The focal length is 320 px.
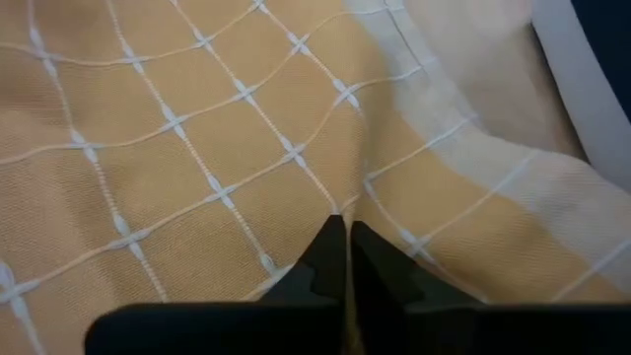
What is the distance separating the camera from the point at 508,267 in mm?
106

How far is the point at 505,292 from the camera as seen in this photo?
4.13 inches

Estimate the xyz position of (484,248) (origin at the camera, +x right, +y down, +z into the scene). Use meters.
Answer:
(0.057, 0.024, 0.107)

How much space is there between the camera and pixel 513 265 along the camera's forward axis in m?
0.106

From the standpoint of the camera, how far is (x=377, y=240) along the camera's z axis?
0.288 ft

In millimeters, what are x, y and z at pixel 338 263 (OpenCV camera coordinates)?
(6, 19, 73)

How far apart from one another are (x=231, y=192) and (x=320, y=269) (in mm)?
58

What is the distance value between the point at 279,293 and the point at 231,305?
26 mm

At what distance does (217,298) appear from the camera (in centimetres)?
10.2

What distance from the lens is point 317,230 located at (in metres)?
0.113

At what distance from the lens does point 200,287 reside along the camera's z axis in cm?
10.3

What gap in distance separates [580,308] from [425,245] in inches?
2.90

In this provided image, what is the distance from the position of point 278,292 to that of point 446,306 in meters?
0.030

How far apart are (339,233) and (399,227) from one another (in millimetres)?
29

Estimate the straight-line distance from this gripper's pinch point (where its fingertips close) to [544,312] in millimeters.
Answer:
76

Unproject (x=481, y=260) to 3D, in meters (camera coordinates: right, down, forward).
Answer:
(0.056, 0.028, 0.106)

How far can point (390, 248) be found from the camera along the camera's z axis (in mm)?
83

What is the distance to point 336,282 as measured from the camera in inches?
2.54

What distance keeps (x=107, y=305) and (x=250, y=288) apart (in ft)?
0.144
